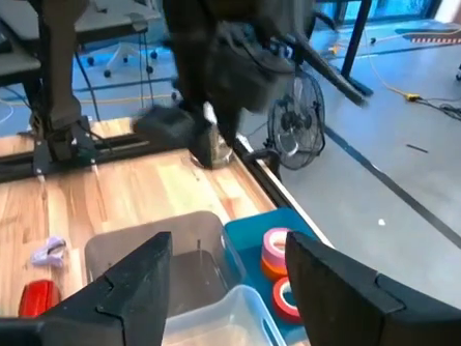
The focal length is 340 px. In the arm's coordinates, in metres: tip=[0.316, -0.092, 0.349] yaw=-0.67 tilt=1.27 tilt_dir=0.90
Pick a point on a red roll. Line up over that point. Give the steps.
Red roll: at (286, 311)
Where the gripper would land: below the picture
Offset right in the picture ≈ 0.102 m
Offset up in the picture ≈ 0.179 m
Picture right, in the arm's axes = (cos(yaw), sin(yaw)) = (cos(-0.67), sin(-0.67)) = (0.784, -0.621)
Picture up, in the arm's axes = (-sin(yaw), cos(yaw)) = (0.621, 0.784)
Move = offset right · picture right + offset up · picture up = 0.102 · (0.784, -0.621) + 0.179 · (0.621, 0.784) = (0.191, 0.077) m
Goal = tip + move = (0.316, -0.092) + (0.191, 0.077) = (0.507, -0.015) m
Distance to move = √(0.191² + 0.077²) = 0.206 m
Lined up before the move (within 0.02 m)? 0.206 ≥ 0.02, so no
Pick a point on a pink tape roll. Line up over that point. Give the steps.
Pink tape roll: at (275, 236)
Where the gripper would land: below the picture
Offset right in the picture ≈ 0.101 m
Offset up in the picture ≈ 0.288 m
Picture right, in the arm's axes = (cos(yaw), sin(yaw)) = (cos(-0.67), sin(-0.67)) = (0.784, -0.621)
Picture up, in the arm's axes = (-sin(yaw), cos(yaw)) = (0.621, 0.784)
Move = offset right · picture right + offset up · picture up = 0.101 · (0.784, -0.621) + 0.288 · (0.621, 0.784) = (0.258, 0.163) m
Goal = tip + move = (0.316, -0.092) + (0.258, 0.163) = (0.574, 0.071) m
Distance to move = √(0.258² + 0.163²) = 0.305 m
Lined up before the move (within 0.02 m)? 0.305 ≥ 0.02, so no
